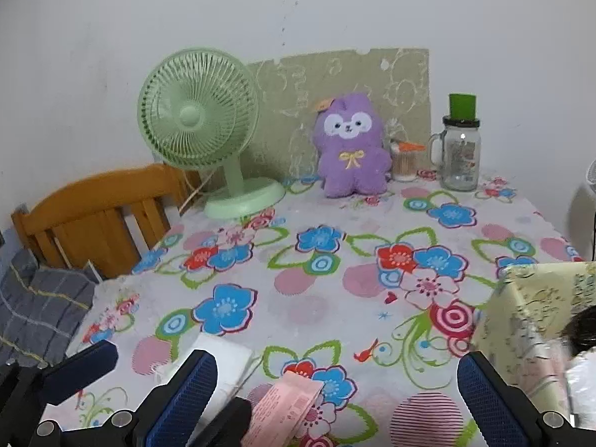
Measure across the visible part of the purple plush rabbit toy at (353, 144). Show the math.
Physical span ≈ 12.4 cm
Opposite edges: (317, 149), (382, 141)
Span in the image = √((382 - 317)² + (149 - 141)²) = 65 px
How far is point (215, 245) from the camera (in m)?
0.47
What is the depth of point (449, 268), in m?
0.36
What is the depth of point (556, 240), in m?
0.39
